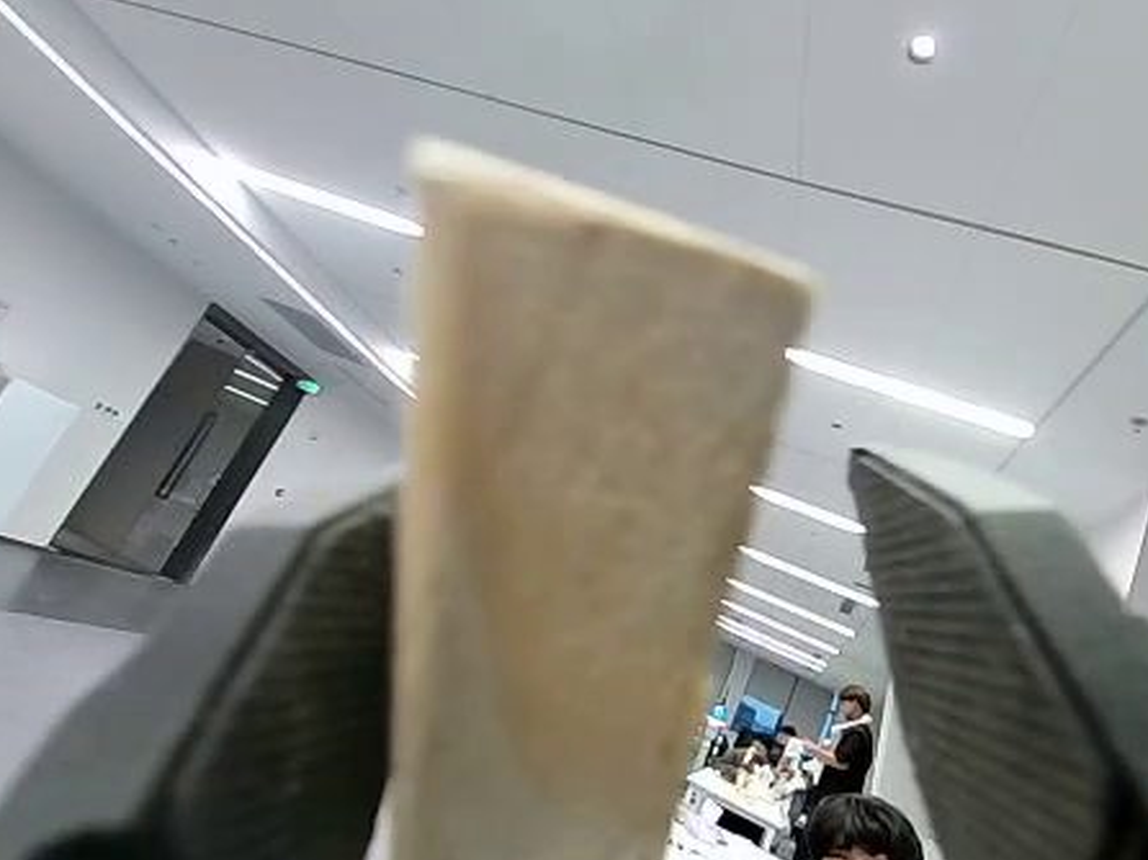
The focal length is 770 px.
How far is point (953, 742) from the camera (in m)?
0.08
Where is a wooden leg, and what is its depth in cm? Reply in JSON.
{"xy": [601, 387], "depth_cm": 7.0}
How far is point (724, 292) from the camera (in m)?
0.07
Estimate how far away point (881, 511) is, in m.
0.09
